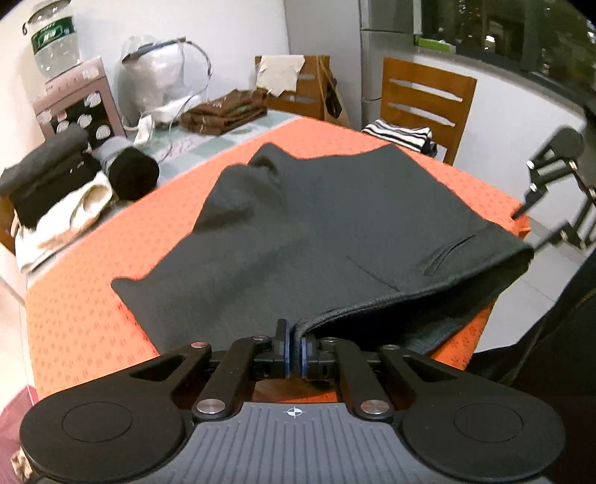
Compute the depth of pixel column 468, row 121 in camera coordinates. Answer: 49.9 inches
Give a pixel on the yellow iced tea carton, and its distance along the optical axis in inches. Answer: not in frame
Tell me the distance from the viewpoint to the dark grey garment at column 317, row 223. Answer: 14.2 inches
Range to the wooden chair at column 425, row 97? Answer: 35.5 inches
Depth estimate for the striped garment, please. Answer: 33.9 inches
